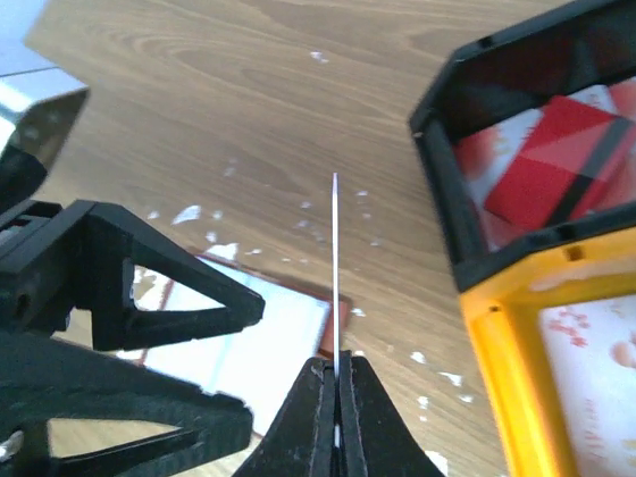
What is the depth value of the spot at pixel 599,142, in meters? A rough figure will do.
0.25 m
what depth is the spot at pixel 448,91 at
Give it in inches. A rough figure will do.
10 in
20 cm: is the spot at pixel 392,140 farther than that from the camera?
yes
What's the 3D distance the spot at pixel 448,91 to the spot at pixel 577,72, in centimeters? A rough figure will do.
8 cm
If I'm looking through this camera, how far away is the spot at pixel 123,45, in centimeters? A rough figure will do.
50 cm
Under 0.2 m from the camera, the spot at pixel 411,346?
no
